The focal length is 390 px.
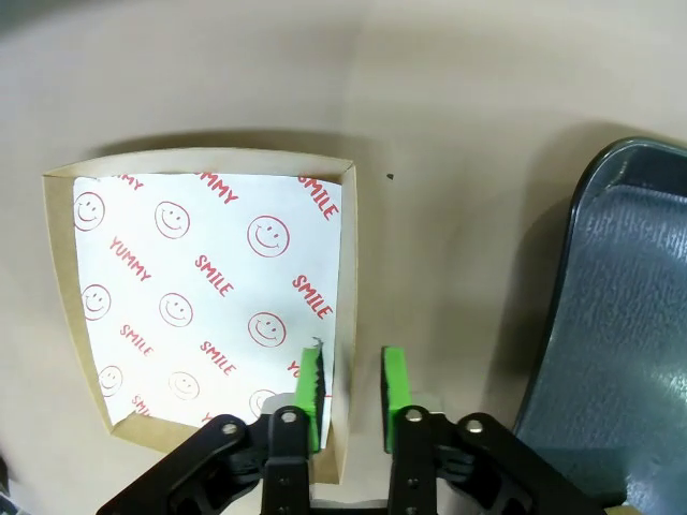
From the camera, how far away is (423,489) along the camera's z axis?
0.240 feet

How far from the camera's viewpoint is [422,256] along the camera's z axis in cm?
15.2

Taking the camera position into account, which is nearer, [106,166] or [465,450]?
[465,450]

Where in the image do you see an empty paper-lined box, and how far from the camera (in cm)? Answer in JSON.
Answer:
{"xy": [204, 299], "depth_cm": 16.7}

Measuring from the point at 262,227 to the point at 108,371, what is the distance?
0.373 feet

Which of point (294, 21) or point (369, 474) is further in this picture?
point (369, 474)

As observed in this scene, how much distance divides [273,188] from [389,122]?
0.165 feet

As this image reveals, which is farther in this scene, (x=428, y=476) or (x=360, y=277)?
(x=360, y=277)

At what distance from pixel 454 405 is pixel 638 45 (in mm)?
186

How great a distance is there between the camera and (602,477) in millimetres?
181

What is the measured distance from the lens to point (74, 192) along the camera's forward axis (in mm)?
140

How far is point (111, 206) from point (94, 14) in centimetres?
9.5

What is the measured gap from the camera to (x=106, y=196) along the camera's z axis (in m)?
0.150

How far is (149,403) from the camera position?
0.189 m

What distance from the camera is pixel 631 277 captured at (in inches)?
5.48

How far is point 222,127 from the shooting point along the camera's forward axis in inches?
5.59

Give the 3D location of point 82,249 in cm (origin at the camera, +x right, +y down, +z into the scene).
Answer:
(-11.9, -0.7, 14.9)

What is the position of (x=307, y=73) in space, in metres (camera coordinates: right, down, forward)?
(-0.014, -0.071, 0.132)
